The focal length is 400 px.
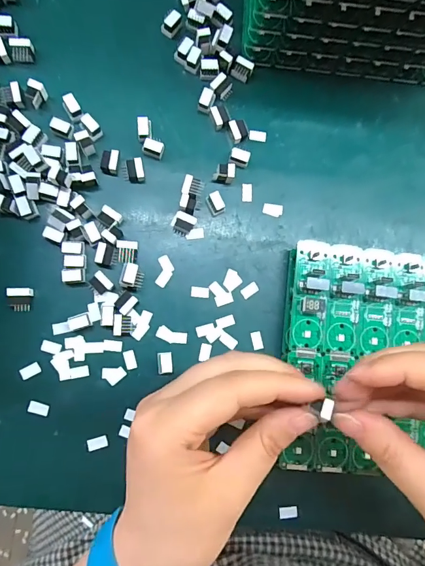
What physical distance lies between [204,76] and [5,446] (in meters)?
0.26

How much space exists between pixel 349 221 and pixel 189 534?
0.687 feet

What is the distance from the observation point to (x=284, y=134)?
0.893 ft

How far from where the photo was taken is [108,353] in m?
0.25

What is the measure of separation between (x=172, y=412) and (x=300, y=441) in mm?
109

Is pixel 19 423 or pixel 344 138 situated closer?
pixel 19 423

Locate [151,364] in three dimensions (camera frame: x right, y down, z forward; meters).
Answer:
(-0.038, 0.051, 0.247)

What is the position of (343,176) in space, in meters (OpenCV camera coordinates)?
(0.091, -0.074, 0.273)

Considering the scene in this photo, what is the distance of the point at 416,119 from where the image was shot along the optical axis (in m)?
0.28

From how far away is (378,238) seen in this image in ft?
0.90

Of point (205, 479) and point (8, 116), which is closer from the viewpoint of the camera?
point (205, 479)

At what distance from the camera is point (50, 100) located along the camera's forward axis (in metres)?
0.26

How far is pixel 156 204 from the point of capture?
260 mm

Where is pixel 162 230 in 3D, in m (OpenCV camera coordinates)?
(-0.033, -0.034, 0.258)

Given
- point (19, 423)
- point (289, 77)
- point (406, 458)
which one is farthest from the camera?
point (289, 77)

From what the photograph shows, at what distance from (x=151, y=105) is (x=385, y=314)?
206mm

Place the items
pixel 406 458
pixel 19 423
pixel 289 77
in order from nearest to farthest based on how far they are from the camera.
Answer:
pixel 406 458, pixel 19 423, pixel 289 77

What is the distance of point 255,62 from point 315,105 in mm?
50

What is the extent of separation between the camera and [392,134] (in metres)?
0.28

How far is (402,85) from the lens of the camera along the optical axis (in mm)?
283

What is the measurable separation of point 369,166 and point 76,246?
20.5 cm

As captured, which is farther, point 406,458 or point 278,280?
point 278,280

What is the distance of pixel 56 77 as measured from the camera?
259 mm
